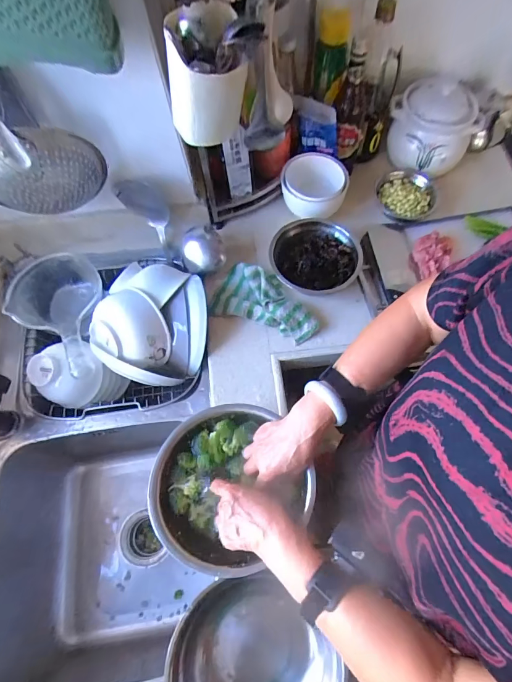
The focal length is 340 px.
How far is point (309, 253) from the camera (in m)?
0.648
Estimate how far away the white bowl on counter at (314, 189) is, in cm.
71.5
